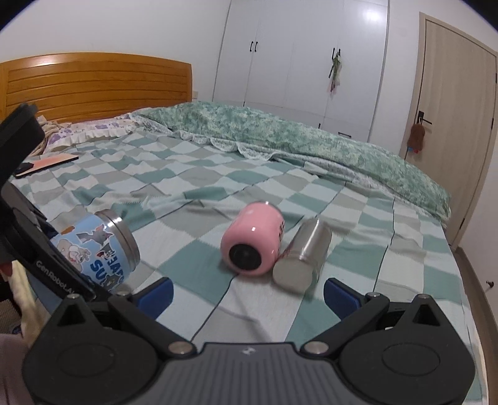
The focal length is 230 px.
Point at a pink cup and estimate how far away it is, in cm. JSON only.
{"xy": [249, 246], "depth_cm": 30.0}
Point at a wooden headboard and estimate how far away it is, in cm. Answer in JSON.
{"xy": [80, 86], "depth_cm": 100.7}
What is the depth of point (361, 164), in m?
0.812
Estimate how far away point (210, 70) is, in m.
2.090
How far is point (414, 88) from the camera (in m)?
1.317
